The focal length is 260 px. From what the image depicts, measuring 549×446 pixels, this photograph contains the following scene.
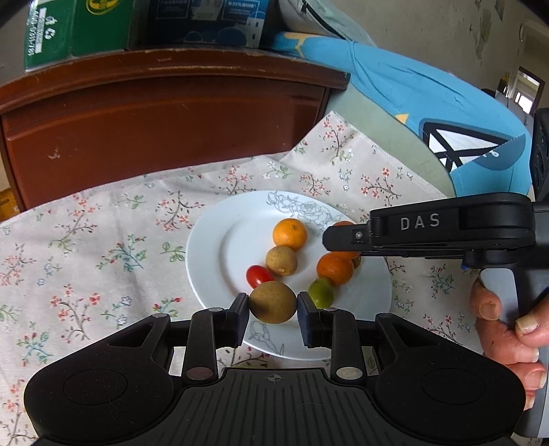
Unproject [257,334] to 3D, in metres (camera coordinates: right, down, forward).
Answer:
(-0.013, 0.072, 0.180)

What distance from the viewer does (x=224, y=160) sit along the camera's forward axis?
343mm

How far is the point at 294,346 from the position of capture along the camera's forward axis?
179 mm

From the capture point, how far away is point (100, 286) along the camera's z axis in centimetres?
18.3

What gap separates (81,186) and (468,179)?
0.457 m

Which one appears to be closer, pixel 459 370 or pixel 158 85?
pixel 459 370

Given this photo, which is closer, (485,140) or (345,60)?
(485,140)

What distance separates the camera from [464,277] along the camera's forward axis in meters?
0.256

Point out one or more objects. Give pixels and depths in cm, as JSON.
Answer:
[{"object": "brown round fruit", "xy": [273, 302], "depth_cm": 14.3}, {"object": "dark wooden cabinet", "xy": [153, 120], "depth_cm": 24.3}, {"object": "white plate", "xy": [212, 260], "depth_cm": 22.3}, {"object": "green lime", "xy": [320, 292], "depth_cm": 20.8}, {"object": "red cherry tomato", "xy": [258, 275], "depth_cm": 21.1}, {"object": "floral cloth", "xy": [85, 240], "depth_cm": 21.1}]

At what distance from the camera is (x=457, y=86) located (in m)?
0.210

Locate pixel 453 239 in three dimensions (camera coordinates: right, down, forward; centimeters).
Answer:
(7.4, 0.1, 8.8)

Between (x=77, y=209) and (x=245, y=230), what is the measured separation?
0.202 meters

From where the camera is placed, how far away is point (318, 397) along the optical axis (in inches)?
2.06

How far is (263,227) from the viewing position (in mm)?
277

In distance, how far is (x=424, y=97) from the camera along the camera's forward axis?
24.7cm

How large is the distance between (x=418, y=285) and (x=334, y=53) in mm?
372

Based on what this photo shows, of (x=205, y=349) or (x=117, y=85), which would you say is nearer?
(x=205, y=349)

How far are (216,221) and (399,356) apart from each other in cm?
22.2
